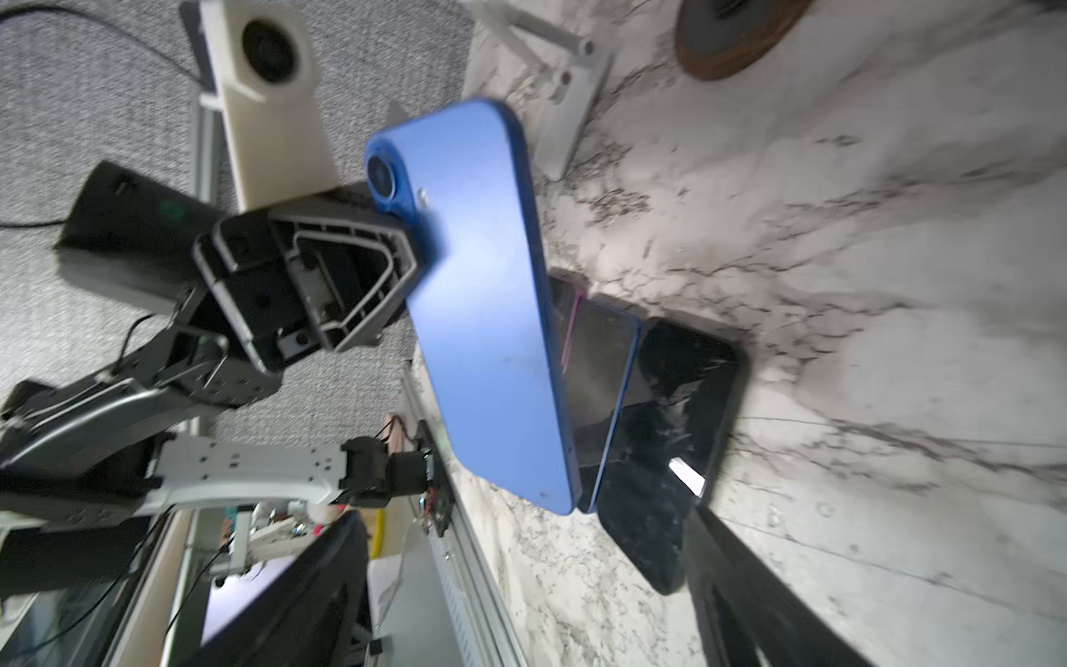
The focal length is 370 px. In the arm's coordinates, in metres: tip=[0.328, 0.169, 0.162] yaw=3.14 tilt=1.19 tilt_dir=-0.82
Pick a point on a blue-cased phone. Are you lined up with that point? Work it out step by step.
Blue-cased phone: pixel (446, 163)
Going straight down, the gripper lands at: (800, 486)
Error right in the picture ≈ -0.004 m
Error up in the picture ≈ 0.097 m
Picture right, in the arm's axes = (cos(yaw), sin(yaw)) = (cos(3.14), sin(3.14)) = (-1.000, 0.002)
Picture up, in the arm's axes = (-sin(yaw), cos(yaw)) = (-0.002, -1.000)
Move = error right * picture right + error up * picture up = -0.004 * (-1.000, 0.002) + 0.097 * (-0.002, -1.000) = (0.004, -0.097) m
Target = tip + move = (0.328, 0.169) + (0.004, -0.097) = (0.332, 0.072) m
Length of the move = sqrt(0.004^2 + (-0.097)^2) = 0.097 m
Lined up (within 0.02 m)? 0.097 >= 0.02, so no
